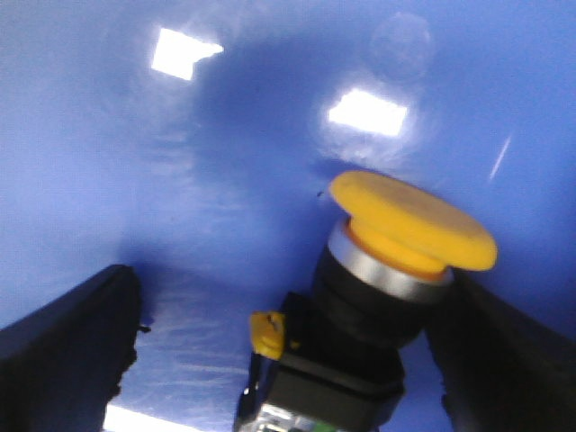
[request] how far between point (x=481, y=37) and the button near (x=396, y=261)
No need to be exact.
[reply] 6 centimetres
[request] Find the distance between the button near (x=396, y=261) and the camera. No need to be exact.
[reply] 9 centimetres
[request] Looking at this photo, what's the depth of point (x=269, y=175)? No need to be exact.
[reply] 12 centimetres
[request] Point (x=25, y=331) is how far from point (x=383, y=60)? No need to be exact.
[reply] 9 centimetres
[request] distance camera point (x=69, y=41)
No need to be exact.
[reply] 11 centimetres
